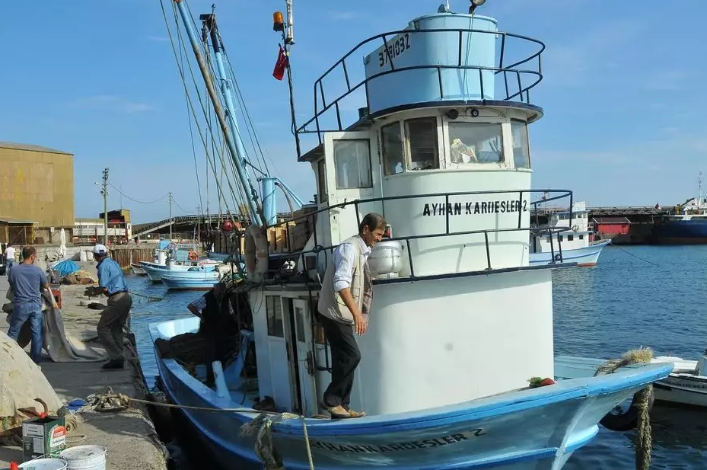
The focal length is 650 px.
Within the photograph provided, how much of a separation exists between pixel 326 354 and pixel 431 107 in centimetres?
283

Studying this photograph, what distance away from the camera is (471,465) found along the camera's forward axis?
6003 mm

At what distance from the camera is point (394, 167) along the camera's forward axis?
697 centimetres

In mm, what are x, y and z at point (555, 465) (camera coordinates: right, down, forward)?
(1873, 2125, 5998)

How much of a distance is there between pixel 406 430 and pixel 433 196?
2172 mm

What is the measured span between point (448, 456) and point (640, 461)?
346 cm

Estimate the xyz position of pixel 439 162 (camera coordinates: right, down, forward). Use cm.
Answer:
(89, -75, 676)

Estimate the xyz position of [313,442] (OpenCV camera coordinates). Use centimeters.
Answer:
(-40, 209, 655)

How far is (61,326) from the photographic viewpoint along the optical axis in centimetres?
1147

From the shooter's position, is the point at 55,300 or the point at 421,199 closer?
the point at 421,199

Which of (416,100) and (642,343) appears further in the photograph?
(642,343)

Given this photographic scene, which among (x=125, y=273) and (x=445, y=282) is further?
(x=125, y=273)

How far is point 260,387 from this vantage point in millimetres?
8587

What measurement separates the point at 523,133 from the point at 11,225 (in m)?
59.3

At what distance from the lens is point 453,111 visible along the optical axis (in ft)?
22.2

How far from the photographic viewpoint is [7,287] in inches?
1068

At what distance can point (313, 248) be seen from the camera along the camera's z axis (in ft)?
23.8

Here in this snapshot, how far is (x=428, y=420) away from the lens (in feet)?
18.4

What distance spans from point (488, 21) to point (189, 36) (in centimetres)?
709

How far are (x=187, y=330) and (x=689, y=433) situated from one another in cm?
1101

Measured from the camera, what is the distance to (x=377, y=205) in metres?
6.96

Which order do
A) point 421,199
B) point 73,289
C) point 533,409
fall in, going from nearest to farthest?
point 533,409, point 421,199, point 73,289

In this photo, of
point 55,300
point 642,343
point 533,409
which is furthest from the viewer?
point 642,343
